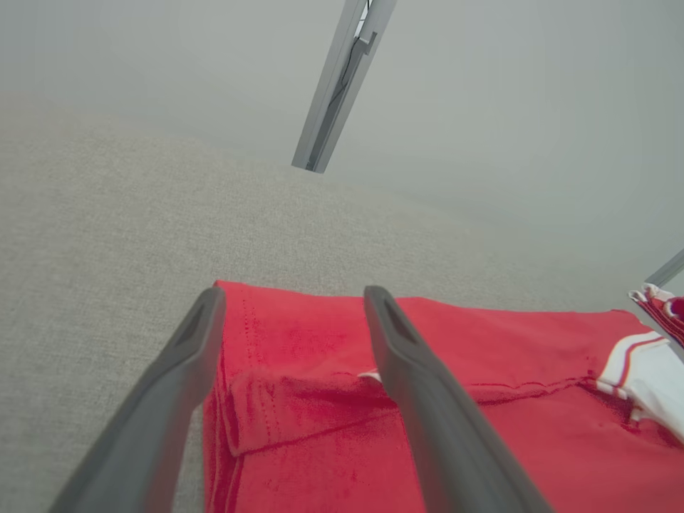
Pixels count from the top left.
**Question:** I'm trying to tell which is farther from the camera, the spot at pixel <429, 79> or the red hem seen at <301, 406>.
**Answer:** spot at pixel <429, 79>

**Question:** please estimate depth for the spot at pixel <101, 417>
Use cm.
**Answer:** 12.9

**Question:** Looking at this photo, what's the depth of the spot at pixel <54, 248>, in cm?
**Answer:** 17.6

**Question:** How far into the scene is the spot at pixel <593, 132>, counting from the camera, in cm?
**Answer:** 71.7

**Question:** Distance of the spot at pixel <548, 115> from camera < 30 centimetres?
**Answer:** No.

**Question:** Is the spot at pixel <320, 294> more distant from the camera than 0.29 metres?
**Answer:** No.

